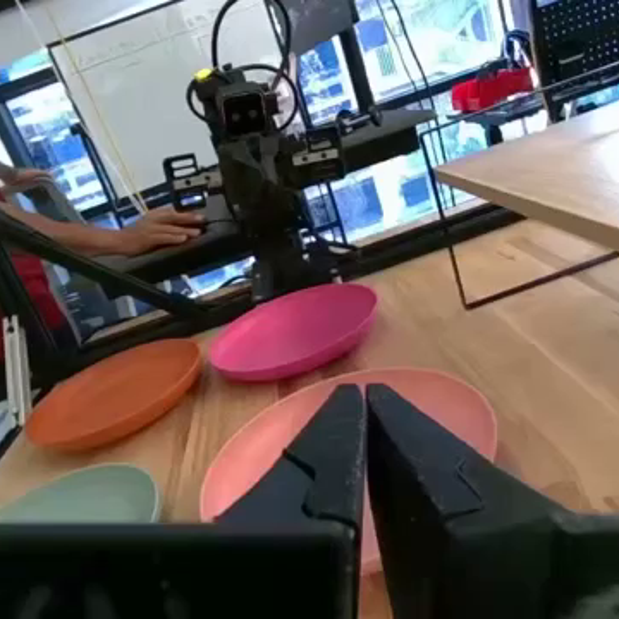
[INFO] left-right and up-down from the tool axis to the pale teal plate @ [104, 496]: 18.4 cm to the left; 24.8 cm down
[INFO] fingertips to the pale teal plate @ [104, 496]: 41.7 cm
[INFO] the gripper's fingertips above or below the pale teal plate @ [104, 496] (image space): above
